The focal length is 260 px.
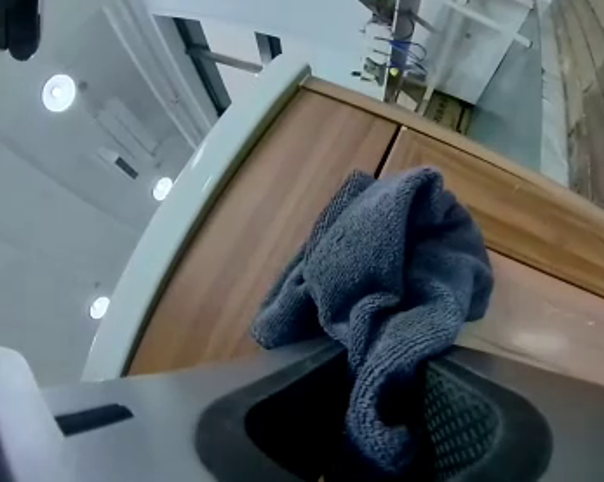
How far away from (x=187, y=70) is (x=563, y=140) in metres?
5.334

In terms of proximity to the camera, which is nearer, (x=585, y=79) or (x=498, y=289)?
(x=498, y=289)

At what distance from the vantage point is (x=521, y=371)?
0.184ft

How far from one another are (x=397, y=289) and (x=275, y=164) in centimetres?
9.8

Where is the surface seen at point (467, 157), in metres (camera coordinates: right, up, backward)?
(0.096, 0.050, -0.128)

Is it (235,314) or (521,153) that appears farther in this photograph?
(521,153)

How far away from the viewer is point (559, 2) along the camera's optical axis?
1.947 ft

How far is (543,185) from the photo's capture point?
11.5cm

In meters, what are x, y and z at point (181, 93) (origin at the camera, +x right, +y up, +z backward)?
(-2.362, 2.619, -4.497)

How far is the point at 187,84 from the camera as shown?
4.286 m

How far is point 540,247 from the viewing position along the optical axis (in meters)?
0.110

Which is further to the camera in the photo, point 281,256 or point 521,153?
point 521,153

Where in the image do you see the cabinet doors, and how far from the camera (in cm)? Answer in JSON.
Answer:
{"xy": [571, 308], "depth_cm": 10.2}

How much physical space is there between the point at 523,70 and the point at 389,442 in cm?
150.7

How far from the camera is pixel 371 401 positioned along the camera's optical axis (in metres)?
0.081

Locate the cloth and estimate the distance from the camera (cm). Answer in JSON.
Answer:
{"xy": [385, 274], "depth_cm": 8.9}

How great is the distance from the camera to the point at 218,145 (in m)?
0.150

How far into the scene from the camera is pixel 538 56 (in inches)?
25.00

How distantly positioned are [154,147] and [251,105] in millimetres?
6157
